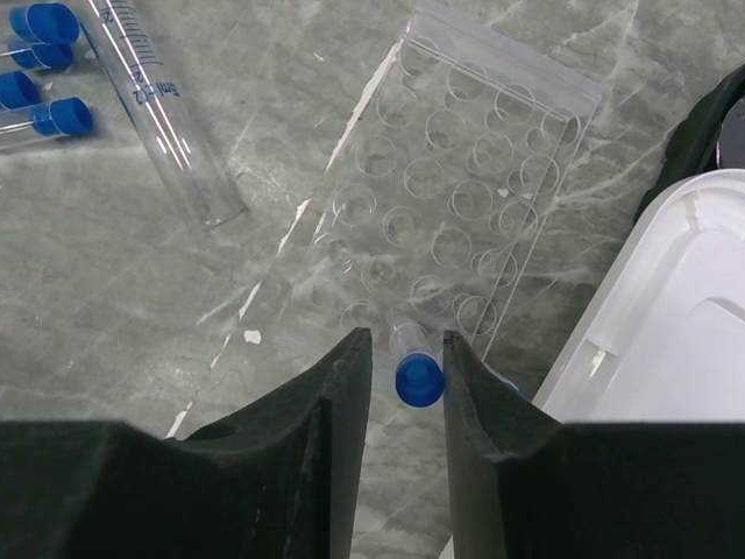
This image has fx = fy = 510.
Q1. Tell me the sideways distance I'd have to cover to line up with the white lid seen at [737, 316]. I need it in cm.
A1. Best guess: 12.3 centimeters to the right.

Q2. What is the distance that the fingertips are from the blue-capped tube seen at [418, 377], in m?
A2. I estimate 0.018 meters.

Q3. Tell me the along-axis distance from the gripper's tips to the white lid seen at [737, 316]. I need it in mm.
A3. Roughly 29 millimeters ahead of the tips.

